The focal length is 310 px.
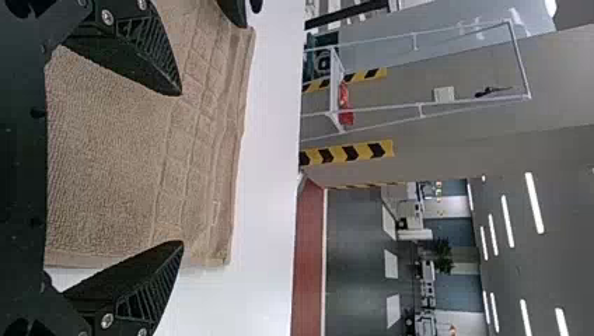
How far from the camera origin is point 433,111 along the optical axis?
6.781 feet

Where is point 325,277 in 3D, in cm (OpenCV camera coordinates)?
(24.5, 113.0, 308.1)

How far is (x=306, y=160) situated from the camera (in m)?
2.38

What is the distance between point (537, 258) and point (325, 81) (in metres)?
5.64

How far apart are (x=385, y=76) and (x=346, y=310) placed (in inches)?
107.28

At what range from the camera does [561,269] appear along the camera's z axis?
4.55 metres

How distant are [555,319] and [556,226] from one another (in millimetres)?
1744

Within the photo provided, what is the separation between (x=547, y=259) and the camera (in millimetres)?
5066

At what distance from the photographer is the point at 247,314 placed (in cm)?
37.0

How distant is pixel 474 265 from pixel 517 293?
17.890 ft

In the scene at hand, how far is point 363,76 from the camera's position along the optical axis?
2379 mm

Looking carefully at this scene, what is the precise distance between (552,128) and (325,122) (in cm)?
141.1

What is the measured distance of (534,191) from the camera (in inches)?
209.11

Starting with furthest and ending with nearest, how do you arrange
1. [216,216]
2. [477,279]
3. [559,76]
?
1. [477,279]
2. [559,76]
3. [216,216]

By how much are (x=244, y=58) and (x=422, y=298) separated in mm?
14278

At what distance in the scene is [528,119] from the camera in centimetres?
179.9

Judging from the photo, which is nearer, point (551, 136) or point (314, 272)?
point (551, 136)

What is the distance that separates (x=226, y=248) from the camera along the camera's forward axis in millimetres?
338

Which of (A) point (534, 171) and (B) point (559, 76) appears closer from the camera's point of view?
(B) point (559, 76)

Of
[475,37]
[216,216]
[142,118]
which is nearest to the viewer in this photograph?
[142,118]

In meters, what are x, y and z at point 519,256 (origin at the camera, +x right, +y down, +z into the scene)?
(4.811, 1.998, 6.665)

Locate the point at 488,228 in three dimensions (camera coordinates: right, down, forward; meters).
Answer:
(6.165, 2.058, 9.973)
